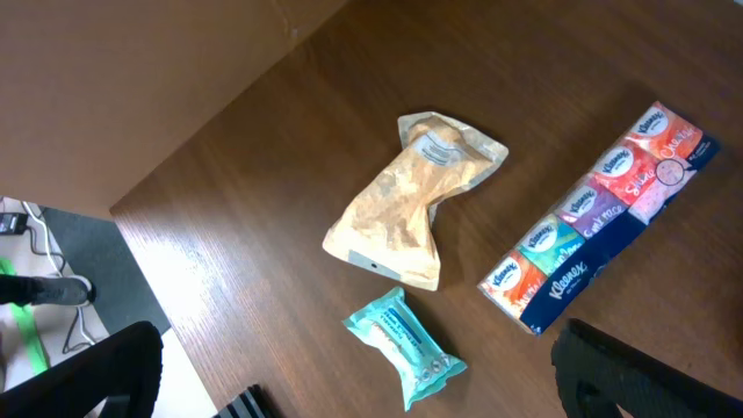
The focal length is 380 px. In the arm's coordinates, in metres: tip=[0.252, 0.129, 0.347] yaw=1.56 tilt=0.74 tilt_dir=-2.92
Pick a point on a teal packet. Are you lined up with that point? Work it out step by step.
Teal packet: pixel (386, 325)
Going straight down, the gripper lands at: (433, 318)
Gap right in the picture ≈ -0.050 m
Gap up in the picture ≈ -0.007 m
Picture right, in the arm's axes = (cos(yaw), sin(yaw)) = (cos(1.56), sin(1.56)) = (0.011, 1.000)
Picture up, in the arm's axes = (-sin(yaw), cos(yaw)) = (-1.000, 0.011)
Move = gap right × picture right + gap up × picture up = -0.050 × (0.011, 1.000) + (-0.007) × (-1.000, 0.011) = (0.006, -0.050) m
Goal = tip + move = (0.252, 0.129) + (0.006, -0.050) = (0.258, 0.079) m
Length of the move = √(0.006² + (-0.050)²) = 0.050 m
Lined up (within 0.02 m)? 0.050 ≥ 0.02, so no
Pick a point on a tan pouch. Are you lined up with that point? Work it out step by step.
Tan pouch: pixel (377, 238)
Going straight down, the gripper lands at: (433, 318)
Gap right in the picture ≈ -0.062 m
Gap up in the picture ≈ 0.091 m
Picture right, in the arm's axes = (cos(yaw), sin(yaw)) = (cos(1.56), sin(1.56)) = (0.011, 1.000)
Picture up, in the arm's axes = (-sin(yaw), cos(yaw)) = (-1.000, 0.011)
Move = gap right × picture right + gap up × picture up = -0.062 × (0.011, 1.000) + 0.091 × (-1.000, 0.011) = (-0.092, -0.061) m
Goal = tip + move = (0.252, 0.129) + (-0.092, -0.061) = (0.160, 0.068) m
Length of the move = √((-0.092)² + (-0.061)²) = 0.110 m
Lined up (within 0.02 m)? 0.110 ≥ 0.02, so no
